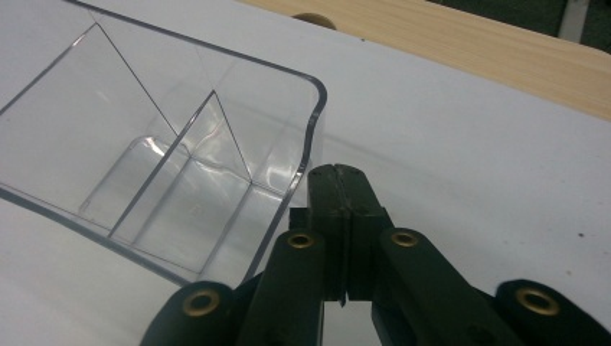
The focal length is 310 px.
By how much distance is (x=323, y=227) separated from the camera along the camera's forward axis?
0.250 ft

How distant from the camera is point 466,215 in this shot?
171mm

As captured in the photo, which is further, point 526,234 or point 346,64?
point 346,64

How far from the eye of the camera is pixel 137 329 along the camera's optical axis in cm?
14.9

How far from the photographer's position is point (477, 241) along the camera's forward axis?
0.17 meters

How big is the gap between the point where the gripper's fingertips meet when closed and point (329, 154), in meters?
0.08

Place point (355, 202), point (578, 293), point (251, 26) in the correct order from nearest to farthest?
point (355, 202) → point (578, 293) → point (251, 26)

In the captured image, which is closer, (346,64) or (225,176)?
(225,176)

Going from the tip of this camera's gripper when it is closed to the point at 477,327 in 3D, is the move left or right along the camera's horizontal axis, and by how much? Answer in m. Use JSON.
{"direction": "right", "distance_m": 0.017}

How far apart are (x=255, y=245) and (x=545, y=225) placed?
0.513 feet

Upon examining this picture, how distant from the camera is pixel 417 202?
17.5 cm

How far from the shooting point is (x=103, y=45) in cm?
23.3

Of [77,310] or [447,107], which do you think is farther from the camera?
[447,107]

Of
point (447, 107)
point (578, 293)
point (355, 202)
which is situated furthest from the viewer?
point (447, 107)

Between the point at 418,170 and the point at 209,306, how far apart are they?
0.16 m

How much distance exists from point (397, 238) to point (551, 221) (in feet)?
0.49

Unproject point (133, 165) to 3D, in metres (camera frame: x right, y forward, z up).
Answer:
(-0.104, 0.188, 0.004)

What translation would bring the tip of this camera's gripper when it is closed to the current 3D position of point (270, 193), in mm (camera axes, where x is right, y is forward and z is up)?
(-29, 66, -6)

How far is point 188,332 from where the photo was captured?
0.05 meters

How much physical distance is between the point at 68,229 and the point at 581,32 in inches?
58.53

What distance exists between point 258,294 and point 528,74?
27.6cm

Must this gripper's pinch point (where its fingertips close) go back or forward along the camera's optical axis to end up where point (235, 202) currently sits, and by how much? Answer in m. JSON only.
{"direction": "forward", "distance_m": 0.064}

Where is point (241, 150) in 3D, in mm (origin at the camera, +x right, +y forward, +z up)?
(-39, 191, 13)

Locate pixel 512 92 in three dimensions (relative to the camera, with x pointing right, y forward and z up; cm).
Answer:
(13.8, 20.7, 5.3)

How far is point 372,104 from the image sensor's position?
20.5cm

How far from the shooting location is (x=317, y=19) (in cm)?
27.2

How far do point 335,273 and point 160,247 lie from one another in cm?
12.4
